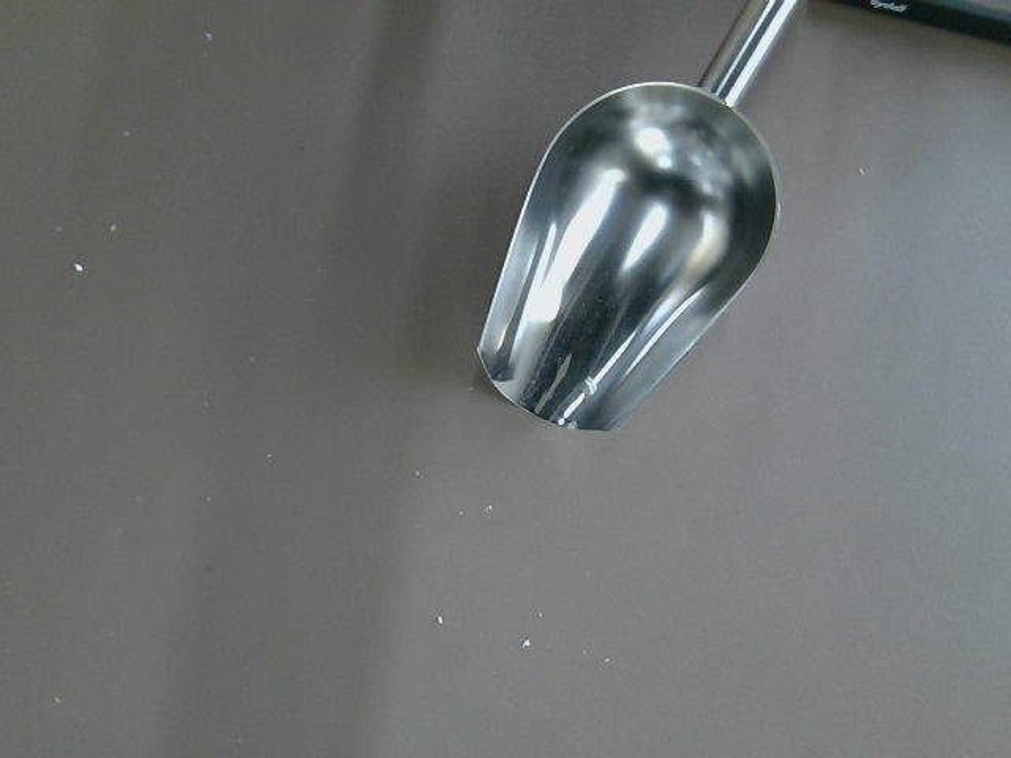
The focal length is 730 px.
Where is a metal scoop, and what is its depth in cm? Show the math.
Position in the image: (632, 253)
Opposite edges: (542, 158), (765, 247)
Size in the image = sqrt((765 - 542)^2 + (247 - 158)^2) = 240 px
Physical size ≈ 9.7 cm
Depth = focal length * physical size / size in the image = 730 * 9.7 / 240 = 29.5 cm
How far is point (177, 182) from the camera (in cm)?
32.4
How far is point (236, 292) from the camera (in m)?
0.324
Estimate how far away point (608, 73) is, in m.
0.326
